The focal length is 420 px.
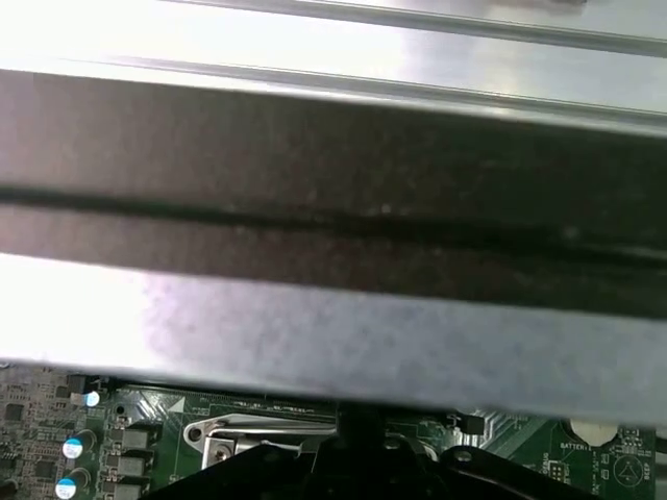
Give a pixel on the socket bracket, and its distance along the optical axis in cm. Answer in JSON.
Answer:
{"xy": [261, 433], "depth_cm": 16.6}

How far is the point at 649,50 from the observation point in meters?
0.212

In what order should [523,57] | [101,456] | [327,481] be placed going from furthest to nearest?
1. [523,57]
2. [101,456]
3. [327,481]

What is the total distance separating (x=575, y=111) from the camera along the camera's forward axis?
20.9 cm

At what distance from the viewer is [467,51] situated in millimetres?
211

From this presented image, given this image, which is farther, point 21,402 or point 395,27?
point 395,27

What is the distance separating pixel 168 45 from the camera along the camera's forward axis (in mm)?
208

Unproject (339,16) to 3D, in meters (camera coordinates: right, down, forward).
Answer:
(0.004, -0.123, 0.212)

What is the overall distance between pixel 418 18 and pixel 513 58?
0.053m

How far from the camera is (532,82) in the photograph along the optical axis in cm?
21.0

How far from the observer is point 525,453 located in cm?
16.9

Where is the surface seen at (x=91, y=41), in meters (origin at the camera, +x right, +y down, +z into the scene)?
(-0.122, -0.108, 0.208)

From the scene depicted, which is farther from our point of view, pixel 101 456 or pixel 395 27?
pixel 395 27

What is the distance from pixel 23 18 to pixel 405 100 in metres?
0.198

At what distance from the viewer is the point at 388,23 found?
21.2 centimetres

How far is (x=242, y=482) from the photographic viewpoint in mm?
93

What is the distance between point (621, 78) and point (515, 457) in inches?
7.64

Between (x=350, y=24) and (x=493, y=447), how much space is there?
0.210 meters
